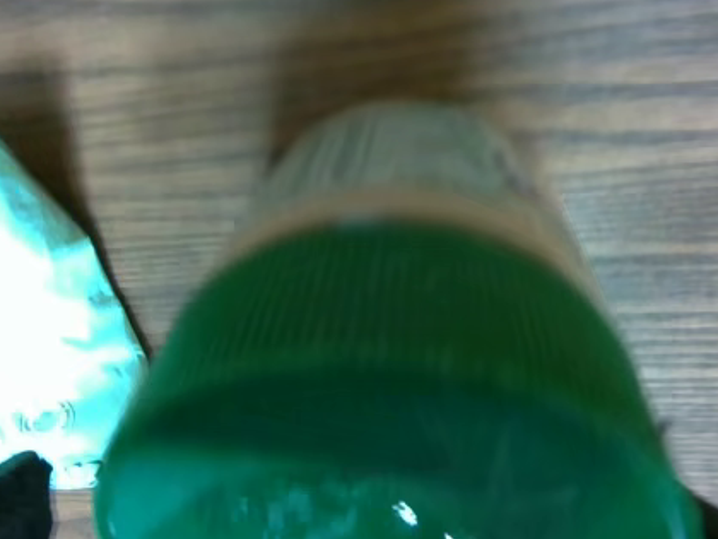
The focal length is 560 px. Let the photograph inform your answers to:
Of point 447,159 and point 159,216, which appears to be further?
point 159,216

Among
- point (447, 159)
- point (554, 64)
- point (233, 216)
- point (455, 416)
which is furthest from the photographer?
point (233, 216)

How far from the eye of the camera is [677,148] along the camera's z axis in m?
0.117

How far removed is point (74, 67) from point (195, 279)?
0.057 m

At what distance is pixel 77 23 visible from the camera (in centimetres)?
11.5

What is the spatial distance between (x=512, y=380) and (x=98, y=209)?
0.122 metres

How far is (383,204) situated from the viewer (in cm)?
6.4

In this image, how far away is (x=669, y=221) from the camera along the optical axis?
0.125 m

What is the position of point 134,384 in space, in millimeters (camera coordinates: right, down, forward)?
(-63, 32, 152)

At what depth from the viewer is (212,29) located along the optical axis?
0.114 m

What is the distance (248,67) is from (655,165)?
8.9cm

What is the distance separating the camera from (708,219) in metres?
0.124

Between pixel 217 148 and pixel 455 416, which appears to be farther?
pixel 217 148

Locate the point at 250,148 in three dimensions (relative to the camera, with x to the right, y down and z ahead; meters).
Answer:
(-0.025, -0.028, 0.126)

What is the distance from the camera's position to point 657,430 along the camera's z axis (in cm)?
14.9

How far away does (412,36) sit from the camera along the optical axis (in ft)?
0.365

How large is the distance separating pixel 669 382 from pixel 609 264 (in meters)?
0.041

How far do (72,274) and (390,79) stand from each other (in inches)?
3.51

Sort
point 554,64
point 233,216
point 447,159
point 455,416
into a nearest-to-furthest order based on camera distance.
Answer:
point 455,416 → point 447,159 → point 554,64 → point 233,216

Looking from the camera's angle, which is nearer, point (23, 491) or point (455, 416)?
point (455, 416)

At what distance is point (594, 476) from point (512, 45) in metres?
0.087

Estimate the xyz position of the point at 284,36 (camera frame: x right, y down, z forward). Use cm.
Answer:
(-1.5, -4.8, 11.3)

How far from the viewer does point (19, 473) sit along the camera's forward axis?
0.269ft
